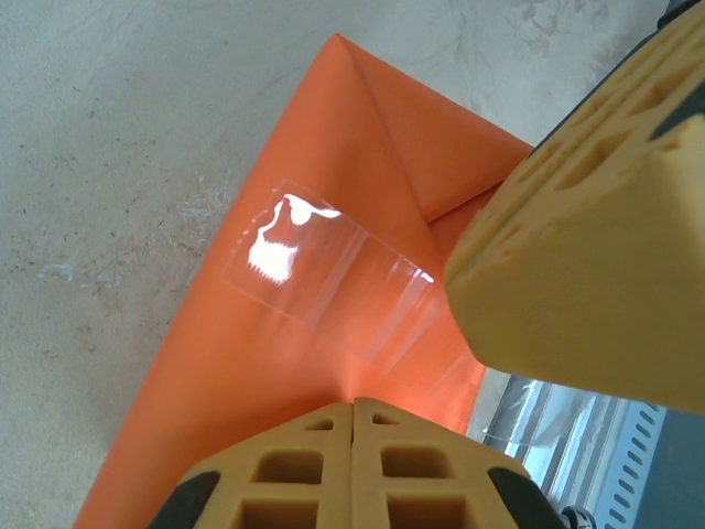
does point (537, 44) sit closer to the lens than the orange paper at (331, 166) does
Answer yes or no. No
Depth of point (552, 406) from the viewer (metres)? The depth is 0.301 metres.
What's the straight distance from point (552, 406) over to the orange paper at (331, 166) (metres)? I'd say 0.281 metres.
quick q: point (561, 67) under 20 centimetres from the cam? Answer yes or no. No
